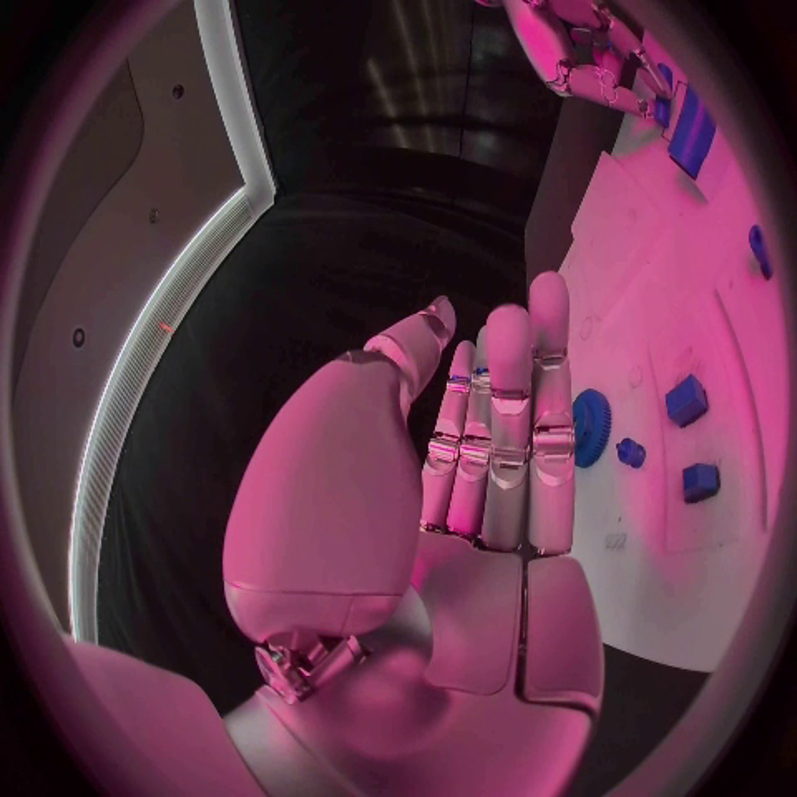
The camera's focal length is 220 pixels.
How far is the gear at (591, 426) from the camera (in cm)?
16.2
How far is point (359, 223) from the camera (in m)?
0.999
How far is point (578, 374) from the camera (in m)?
0.208
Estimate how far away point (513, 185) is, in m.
0.768
